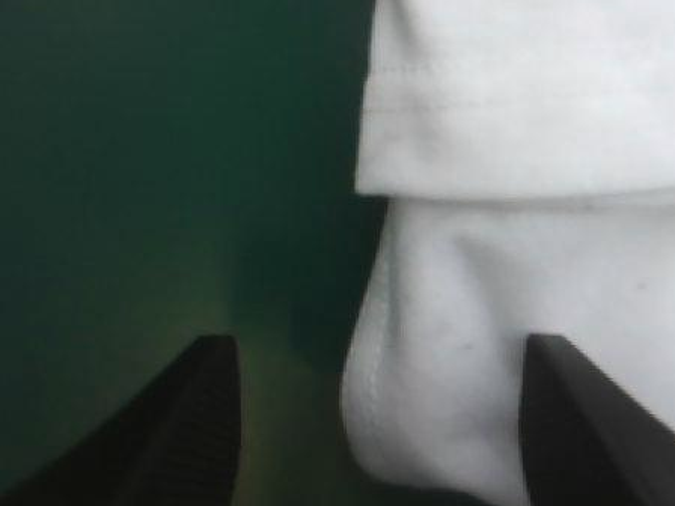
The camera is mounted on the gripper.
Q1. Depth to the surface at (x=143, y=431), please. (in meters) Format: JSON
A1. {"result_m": 0.089}

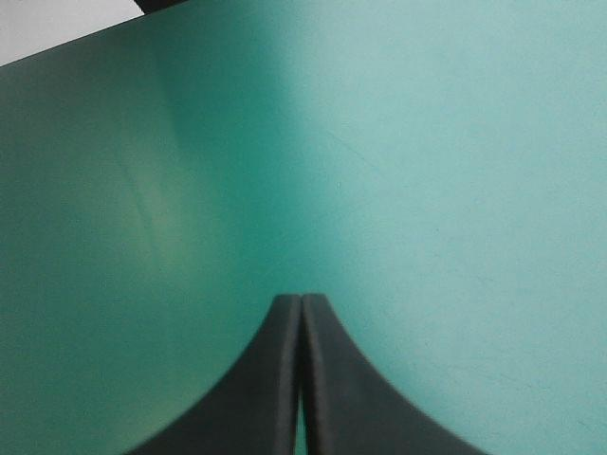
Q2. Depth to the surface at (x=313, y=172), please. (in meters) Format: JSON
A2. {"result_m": 0.458}

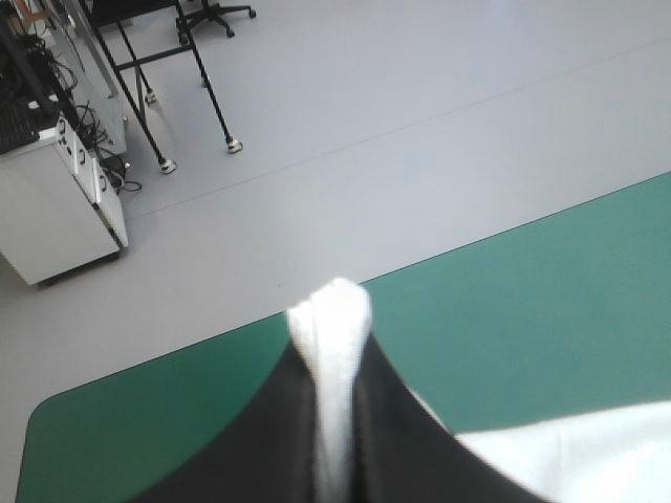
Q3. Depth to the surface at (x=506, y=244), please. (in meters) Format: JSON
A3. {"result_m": 0.759}

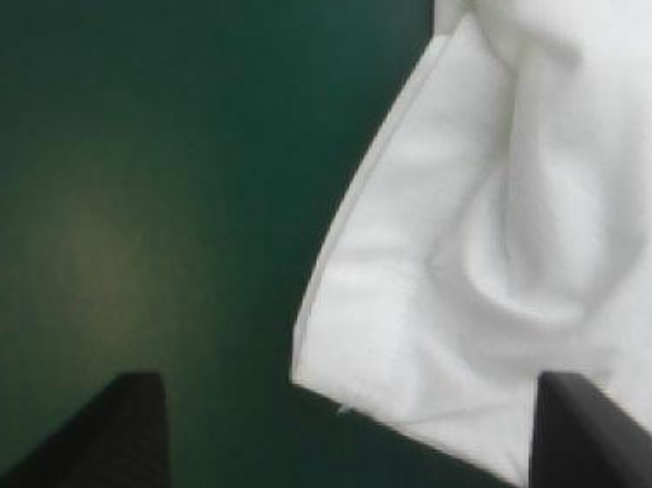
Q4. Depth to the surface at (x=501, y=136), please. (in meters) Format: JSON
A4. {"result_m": 0.202}

